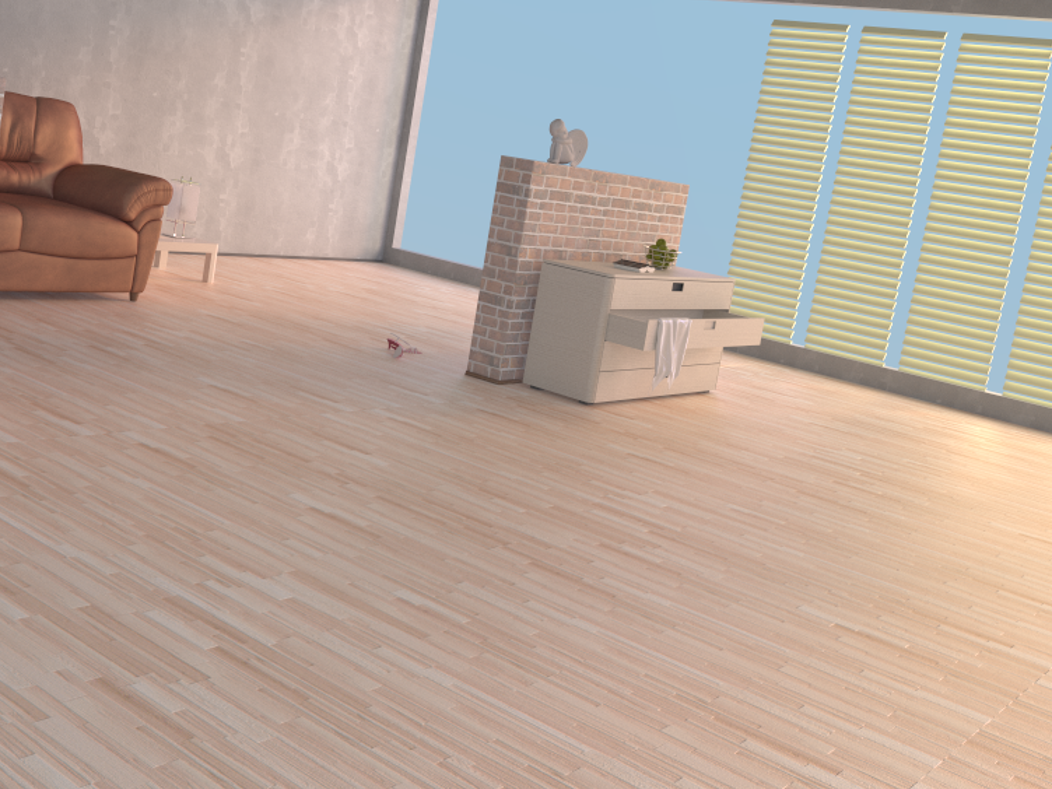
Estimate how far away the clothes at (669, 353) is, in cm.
568.4
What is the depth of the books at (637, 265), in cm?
602.4
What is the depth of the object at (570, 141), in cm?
602.5
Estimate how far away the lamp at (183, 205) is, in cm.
755.0
